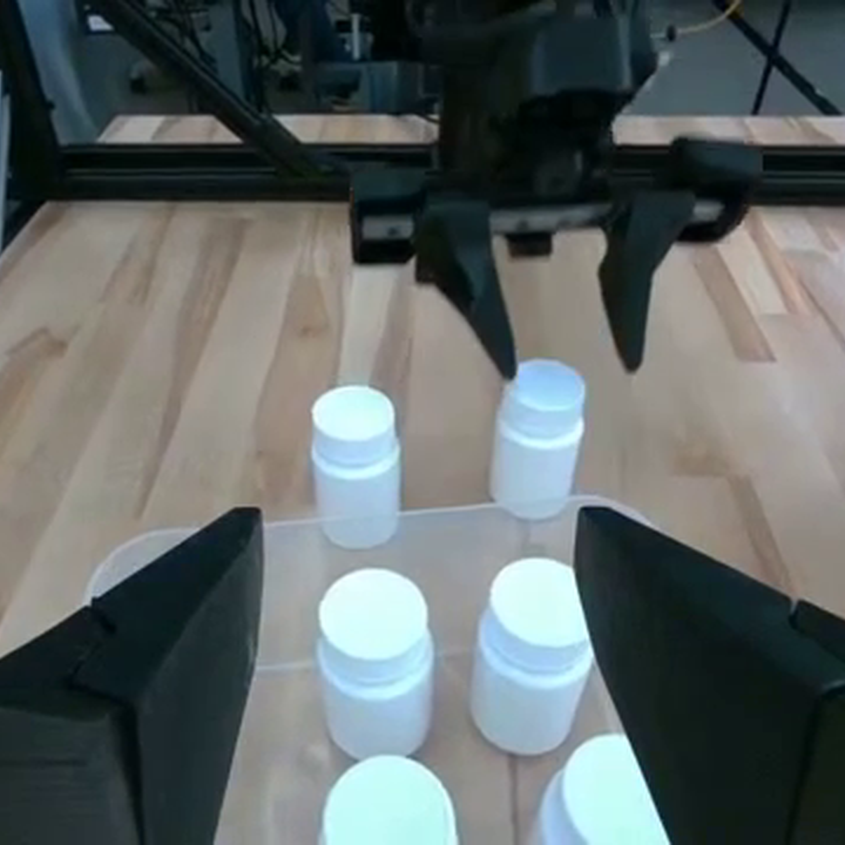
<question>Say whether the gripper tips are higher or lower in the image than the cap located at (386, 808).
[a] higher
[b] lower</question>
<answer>a</answer>
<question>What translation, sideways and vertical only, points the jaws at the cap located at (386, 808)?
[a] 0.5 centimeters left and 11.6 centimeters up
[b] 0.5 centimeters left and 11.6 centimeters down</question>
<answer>b</answer>
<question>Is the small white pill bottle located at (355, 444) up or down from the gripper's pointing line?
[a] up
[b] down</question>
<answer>b</answer>
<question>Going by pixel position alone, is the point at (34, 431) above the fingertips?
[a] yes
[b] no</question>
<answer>a</answer>
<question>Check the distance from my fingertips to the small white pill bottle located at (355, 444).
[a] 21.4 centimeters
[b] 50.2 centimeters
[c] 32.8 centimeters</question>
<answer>a</answer>
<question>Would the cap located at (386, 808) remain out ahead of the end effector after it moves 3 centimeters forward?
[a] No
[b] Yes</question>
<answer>b</answer>
